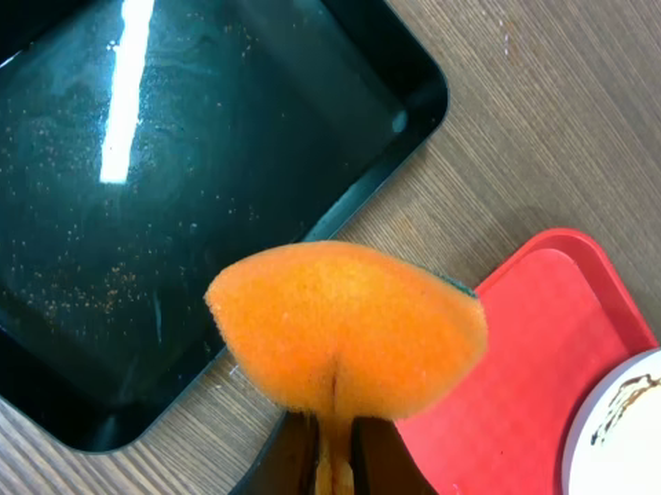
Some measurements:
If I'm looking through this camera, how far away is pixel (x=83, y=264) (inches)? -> 9.4 inches
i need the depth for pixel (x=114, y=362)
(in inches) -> 9.6 inches
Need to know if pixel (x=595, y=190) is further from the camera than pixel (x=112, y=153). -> Yes
